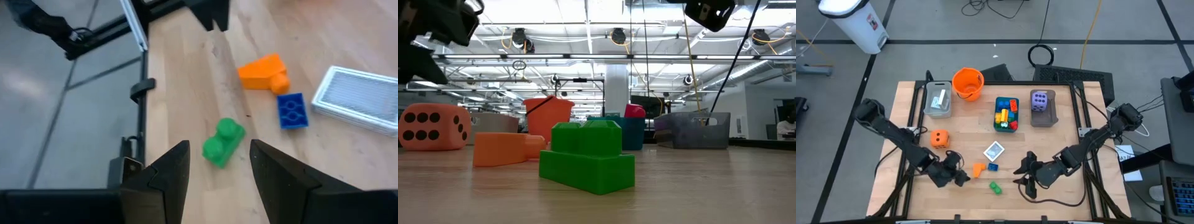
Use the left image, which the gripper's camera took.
Q: Sanity check: how long is the green brick @ column 222, row 143 really? [mm] A rough figure will do. Tell me briefly.
A: 62mm or so.
Q: Give me the range from the camera to the green brick @ column 222, row 143. [mm] A rough figure will do. Tell me briefly.
A: 261mm from the camera.
